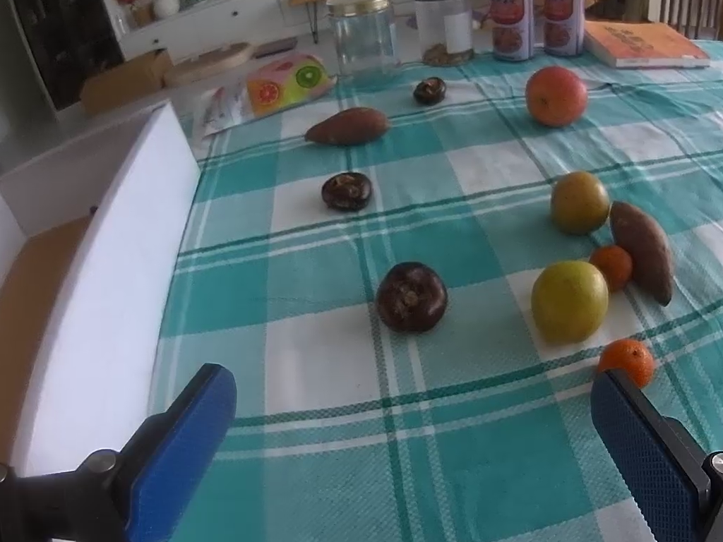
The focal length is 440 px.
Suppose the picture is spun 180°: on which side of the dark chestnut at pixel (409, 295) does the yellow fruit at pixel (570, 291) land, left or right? Left.
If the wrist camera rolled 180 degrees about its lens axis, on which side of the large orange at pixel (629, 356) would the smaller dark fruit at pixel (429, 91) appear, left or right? Right.
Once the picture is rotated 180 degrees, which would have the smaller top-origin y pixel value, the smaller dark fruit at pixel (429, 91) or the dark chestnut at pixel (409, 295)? The dark chestnut.
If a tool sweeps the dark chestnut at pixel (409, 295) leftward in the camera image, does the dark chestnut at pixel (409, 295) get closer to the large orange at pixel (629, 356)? No.
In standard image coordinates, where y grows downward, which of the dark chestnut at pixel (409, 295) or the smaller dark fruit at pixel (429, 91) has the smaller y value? The smaller dark fruit.
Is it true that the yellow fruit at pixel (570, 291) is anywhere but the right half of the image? No.
